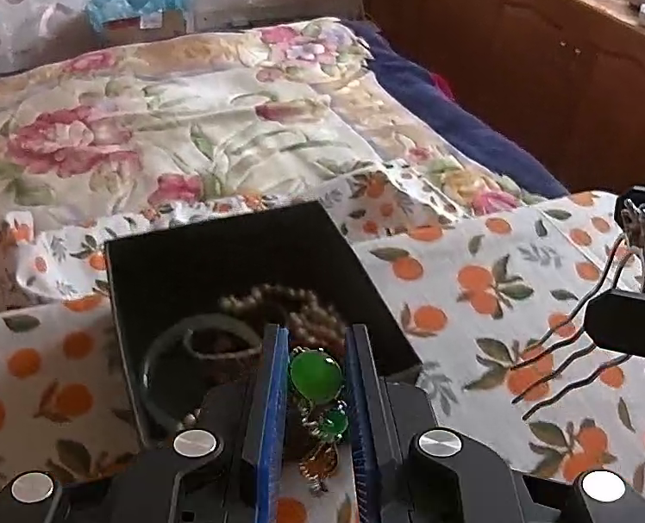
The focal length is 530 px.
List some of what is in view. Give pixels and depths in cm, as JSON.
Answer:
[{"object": "black box", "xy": [233, 261], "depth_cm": 30.6}, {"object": "green earring", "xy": [315, 382], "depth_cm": 11.9}]

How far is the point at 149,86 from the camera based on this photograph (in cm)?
111.4

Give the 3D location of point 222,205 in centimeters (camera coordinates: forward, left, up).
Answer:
(80.8, 15.4, 8.6)

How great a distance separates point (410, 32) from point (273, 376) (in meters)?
2.09

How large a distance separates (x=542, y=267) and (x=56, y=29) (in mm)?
1912

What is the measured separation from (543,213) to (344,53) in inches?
40.37

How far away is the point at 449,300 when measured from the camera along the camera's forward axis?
339mm

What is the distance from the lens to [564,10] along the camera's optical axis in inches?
50.32

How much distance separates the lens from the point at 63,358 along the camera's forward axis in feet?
0.91

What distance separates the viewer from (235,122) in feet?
3.35

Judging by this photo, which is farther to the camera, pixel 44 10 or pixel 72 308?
pixel 44 10

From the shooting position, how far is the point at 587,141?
4.474ft

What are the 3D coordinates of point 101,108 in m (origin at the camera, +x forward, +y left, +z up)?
(1.035, 0.476, 0.320)

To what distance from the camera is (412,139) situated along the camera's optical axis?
3.361 feet

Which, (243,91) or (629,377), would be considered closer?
(629,377)

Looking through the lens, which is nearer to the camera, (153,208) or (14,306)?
(14,306)

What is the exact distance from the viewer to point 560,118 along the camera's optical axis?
142.7cm

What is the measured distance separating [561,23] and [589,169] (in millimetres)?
433
